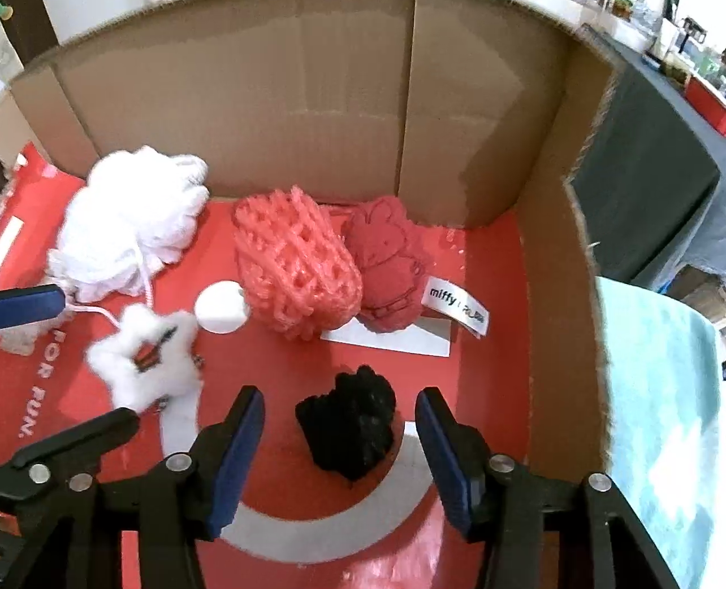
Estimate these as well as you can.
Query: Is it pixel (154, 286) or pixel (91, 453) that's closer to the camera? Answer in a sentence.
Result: It looks like pixel (91, 453) is nearer.
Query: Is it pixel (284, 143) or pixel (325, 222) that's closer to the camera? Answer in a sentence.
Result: It looks like pixel (325, 222) is nearer.
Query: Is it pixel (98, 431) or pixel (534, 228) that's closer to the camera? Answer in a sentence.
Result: It looks like pixel (98, 431) is nearer.
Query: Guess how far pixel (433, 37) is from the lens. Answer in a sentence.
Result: It's about 4.3 inches away.
